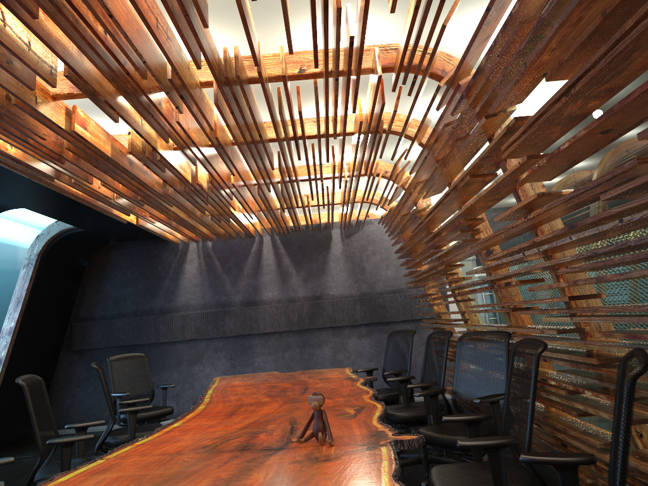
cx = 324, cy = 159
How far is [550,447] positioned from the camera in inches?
180

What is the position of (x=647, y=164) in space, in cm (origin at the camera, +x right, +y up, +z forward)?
(120, -2, 206)

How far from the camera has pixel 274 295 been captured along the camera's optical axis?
9625mm

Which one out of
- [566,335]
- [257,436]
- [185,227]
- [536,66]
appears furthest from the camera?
[185,227]

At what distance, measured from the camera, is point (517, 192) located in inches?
144

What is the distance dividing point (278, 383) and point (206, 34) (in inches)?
164

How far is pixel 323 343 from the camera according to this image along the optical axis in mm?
9397

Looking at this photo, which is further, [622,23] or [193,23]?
[193,23]

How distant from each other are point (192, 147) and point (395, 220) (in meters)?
3.67

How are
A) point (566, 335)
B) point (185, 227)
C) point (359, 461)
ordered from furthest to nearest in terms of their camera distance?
point (185, 227)
point (566, 335)
point (359, 461)

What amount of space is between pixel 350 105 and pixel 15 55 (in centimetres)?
347

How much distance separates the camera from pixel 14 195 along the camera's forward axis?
20.1 feet

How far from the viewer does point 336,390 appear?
4.93 m

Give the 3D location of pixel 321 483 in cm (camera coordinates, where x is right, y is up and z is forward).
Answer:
(-1, -126, 217)

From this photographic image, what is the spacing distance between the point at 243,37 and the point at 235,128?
74 cm

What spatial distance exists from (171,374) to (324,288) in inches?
115

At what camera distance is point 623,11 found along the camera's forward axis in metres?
1.91

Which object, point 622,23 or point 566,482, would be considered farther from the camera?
point 566,482

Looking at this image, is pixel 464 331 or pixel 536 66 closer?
pixel 536 66

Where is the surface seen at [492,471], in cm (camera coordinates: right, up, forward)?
(80, -147, 262)

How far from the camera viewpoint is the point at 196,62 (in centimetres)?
322

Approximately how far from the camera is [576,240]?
2771mm

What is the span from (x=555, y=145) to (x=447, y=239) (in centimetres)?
145
